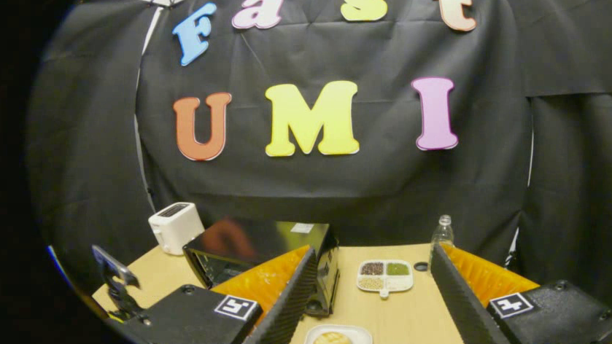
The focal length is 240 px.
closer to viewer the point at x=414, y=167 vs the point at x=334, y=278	the point at x=334, y=278
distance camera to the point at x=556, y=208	446 millimeters
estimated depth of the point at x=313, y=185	855 millimeters
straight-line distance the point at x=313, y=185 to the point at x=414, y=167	374 millimeters
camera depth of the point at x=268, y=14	769 millimeters
